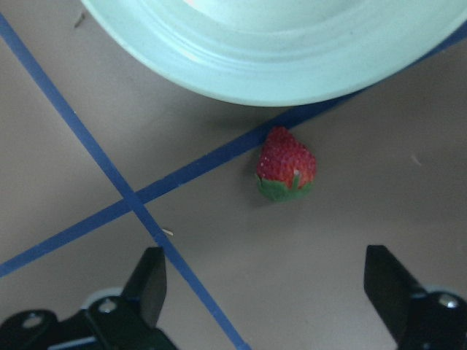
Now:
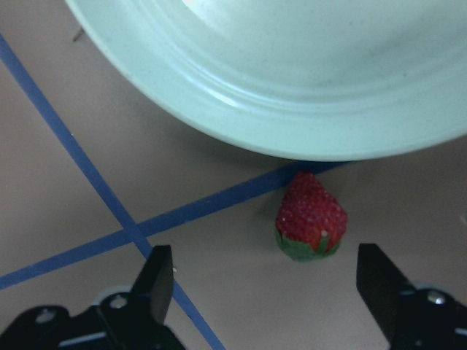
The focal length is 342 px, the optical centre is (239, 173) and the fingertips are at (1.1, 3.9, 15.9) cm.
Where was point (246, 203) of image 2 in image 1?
[231, 161]
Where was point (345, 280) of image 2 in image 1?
[320, 217]
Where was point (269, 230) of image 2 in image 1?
[253, 184]
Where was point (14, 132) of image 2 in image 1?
[22, 115]
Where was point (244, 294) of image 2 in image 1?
[235, 249]
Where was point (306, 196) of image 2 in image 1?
[279, 144]
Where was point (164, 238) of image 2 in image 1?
[160, 202]
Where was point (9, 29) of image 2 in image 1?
[18, 20]
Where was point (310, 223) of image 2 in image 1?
[284, 164]
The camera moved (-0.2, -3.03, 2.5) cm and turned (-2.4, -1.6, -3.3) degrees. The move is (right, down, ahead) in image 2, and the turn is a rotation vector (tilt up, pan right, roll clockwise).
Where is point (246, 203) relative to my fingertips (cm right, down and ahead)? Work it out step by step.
In image 1: (231, 161)
Lens distortion: small
Without the rotation = (231, 161) rotated by (2.4, 1.6, 3.3) degrees = (242, 146)
Parallax in y = 146 − 203 = -57 px
Pixels from centre = 146 − 173 = -27 px
Depth = (focal length × move down − pixels from centre × move ahead) ÷ parallax = (342 × (-3.03) − (-27) × 2.5) ÷ (-57) = (-1036.26 − (-67.5)) ÷ (-57) = -968.76 ÷ (-57) = 17.0 cm
Right of the camera = (x − centre x) × depth ÷ focal length = (246 − 239) × 17.0 ÷ 342 = 0.3 cm
Down from the camera = (y − centre y) × depth ÷ focal length = (203 − 173) × 17.0 ÷ 342 = 1.5 cm
From the fingertips = (right, down, depth) − fingertips = (0.3, 1.5, 17.0) − (1.1, 3.9, 15.9) = (-0.8, -2.4, 1.1) cm
If I closed now, would that point be between the fingertips? no
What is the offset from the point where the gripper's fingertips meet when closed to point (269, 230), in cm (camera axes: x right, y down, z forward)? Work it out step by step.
In image 1: (253, 184)
Lens distortion: small
Without the rotation = (253, 184) rotated by (2.4, 1.6, 3.3) degrees = (262, 171)
Parallax in y = 171 − 230 = -59 px
Pixels from centre = 171 − 173 = -2 px
Depth = (focal length × move down − pixels from centre × move ahead) ÷ parallax = (342 × (-3.03) − (-2) × 2.5) ÷ (-59) = (-1036.26 − (-5)) ÷ (-59) = -1031.26 ÷ (-59) = 17.5 cm
Right of the camera = (x − centre x) × depth ÷ focal length = (269 − 239) × 17.5 ÷ 342 = 1.5 cm
Down from the camera = (y − centre y) × depth ÷ focal length = (230 − 173) × 17.5 ÷ 342 = 2.9 cm
From the fingertips = (right, down, depth) − fingertips = (1.5, 2.9, 17.5) − (1.1, 3.9, 15.9) = (0.4, -1.0, 1.6) cm
If I closed now, would that point be between the fingertips? no
